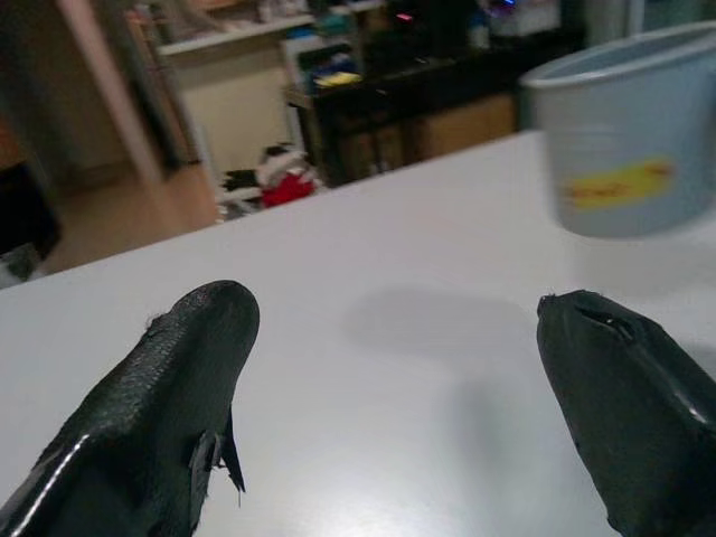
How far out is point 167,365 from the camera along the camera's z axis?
6.6cm

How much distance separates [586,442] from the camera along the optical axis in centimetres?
8.3

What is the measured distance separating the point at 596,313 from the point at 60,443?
86 mm

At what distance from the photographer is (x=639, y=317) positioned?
78 millimetres

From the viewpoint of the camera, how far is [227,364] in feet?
0.272

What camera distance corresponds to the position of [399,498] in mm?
231

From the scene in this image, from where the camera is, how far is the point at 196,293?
8.8 cm

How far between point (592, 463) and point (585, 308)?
28 mm

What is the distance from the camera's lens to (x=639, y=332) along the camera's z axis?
74 millimetres

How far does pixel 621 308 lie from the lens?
8.2cm

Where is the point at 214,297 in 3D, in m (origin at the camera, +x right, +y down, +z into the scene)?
(-0.029, 0.005, 0.086)

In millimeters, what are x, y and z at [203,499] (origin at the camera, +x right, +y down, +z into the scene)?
(-27, 38, 75)

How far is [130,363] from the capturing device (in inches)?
2.67

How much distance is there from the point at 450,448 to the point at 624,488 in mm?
187

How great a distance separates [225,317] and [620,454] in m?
0.070

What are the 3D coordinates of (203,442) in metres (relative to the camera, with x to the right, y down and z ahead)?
(-0.025, 0.027, 0.071)

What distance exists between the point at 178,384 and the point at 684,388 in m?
0.071
